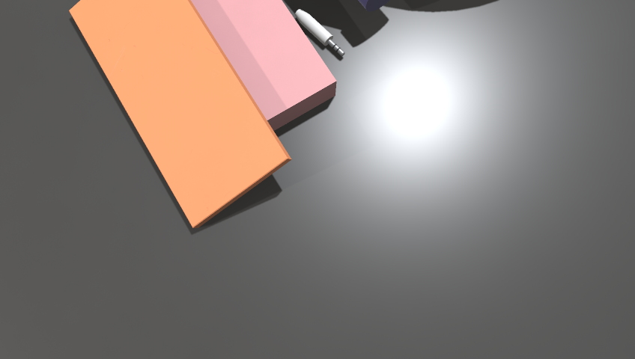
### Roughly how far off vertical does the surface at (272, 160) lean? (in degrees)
69

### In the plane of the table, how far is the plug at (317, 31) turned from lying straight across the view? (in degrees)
46

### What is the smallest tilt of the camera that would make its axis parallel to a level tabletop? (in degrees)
75

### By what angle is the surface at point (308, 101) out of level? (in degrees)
89

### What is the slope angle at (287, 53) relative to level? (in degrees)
0

